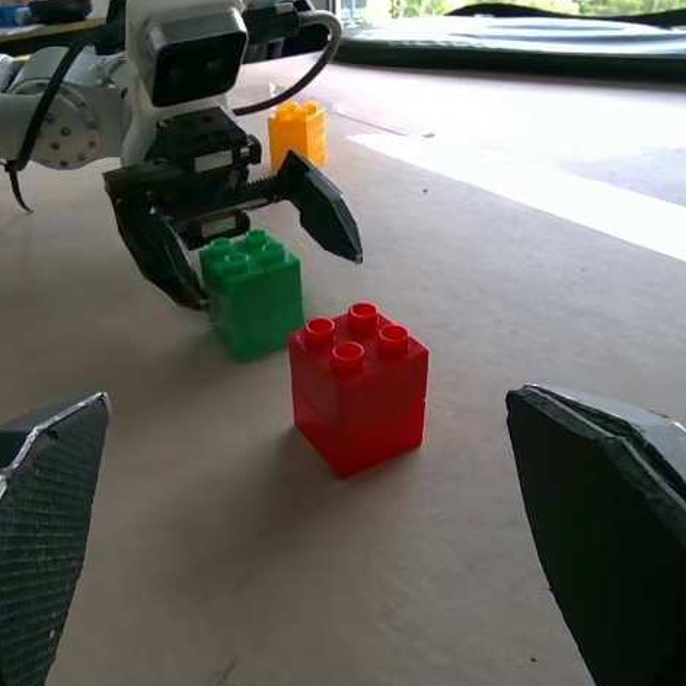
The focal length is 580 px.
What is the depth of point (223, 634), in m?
0.136
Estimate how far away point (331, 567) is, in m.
0.149
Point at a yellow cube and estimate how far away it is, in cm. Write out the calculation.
Location: (296, 124)
Edge pixels: (269, 137), (326, 133)
Apparent size = √((326 − 269)² + (137 − 133)²) = 57 px
Real size ≈ 4.0 cm
Depth = focal length × real size ÷ apparent size = 580 × 4.0 ÷ 57 = 40.7 cm
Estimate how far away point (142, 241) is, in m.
0.242
